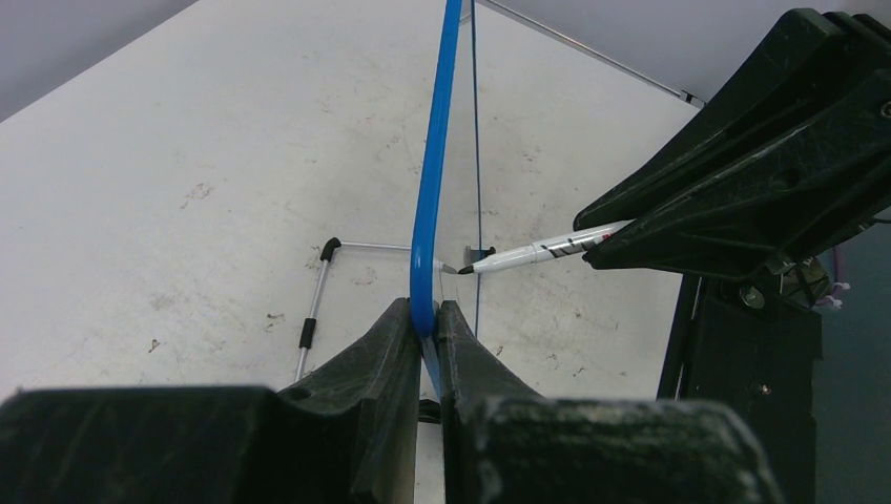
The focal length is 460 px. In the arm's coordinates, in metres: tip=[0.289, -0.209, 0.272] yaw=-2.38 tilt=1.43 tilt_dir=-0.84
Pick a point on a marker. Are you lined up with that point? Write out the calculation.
Marker: pixel (548, 249)
Going straight down, the gripper lands at: (376, 439)
Error right in the image ~ 0.059 m
Error up in the image ~ 0.047 m
Image right, in the arm's axes = (cos(yaw), sin(yaw)) = (cos(-2.38), sin(-2.38)) = (-0.724, -0.690)
Image up, in the arm's axes = (-sin(yaw), cos(yaw)) = (0.690, -0.724)
Move = error right * image right + error up * image up = 0.059 * (-0.724, -0.690) + 0.047 * (0.690, -0.724) = (-0.010, -0.075) m
New position = tip + move = (0.289, -0.209) + (-0.010, -0.075) = (0.279, -0.284) m
Distance to move = sqrt((-0.010)**2 + (-0.075)**2) = 0.076 m
Lined up (within 0.02 m)? 0.076 >= 0.02, so no
